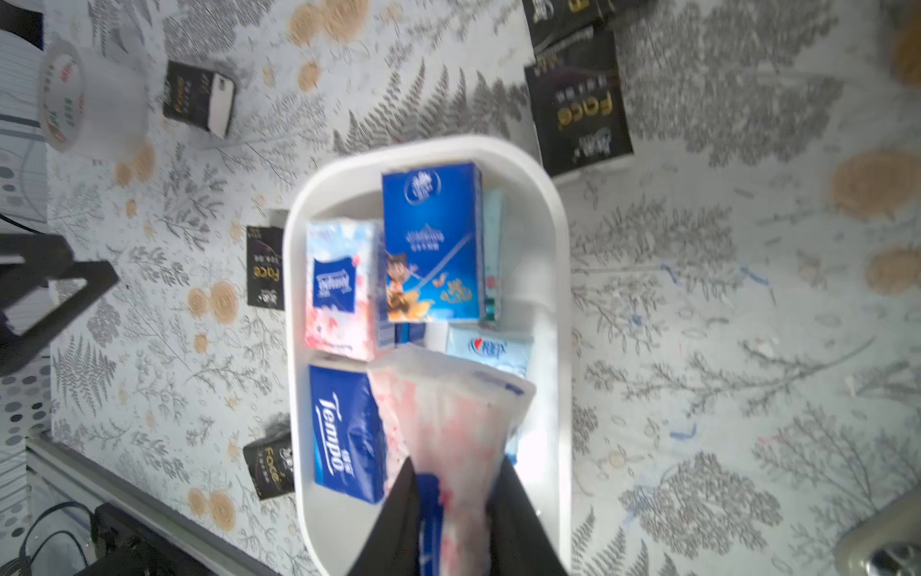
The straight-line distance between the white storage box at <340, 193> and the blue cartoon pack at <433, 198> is 59 mm.
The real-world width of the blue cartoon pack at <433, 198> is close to 51 mm.
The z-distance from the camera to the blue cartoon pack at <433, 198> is 161 mm.
